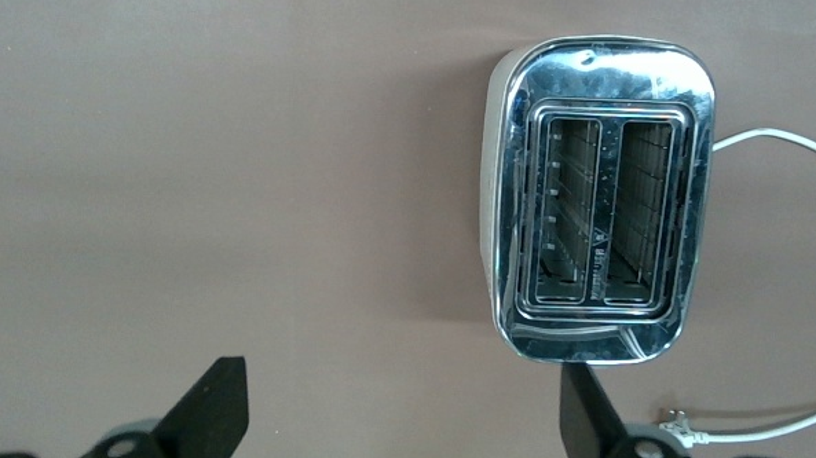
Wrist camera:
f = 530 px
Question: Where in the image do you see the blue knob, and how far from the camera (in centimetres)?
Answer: There isn't a blue knob in this view.

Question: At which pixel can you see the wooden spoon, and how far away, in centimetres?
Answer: I can't spot any wooden spoon.

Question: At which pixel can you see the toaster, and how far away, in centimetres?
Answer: x=599, y=197, 38.9 cm

